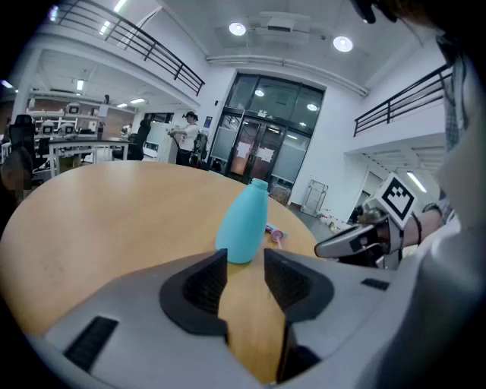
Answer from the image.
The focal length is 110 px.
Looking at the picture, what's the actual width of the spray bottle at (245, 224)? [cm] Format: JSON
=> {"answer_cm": 7.6}
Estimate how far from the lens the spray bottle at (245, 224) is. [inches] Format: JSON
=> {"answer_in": 7.7}
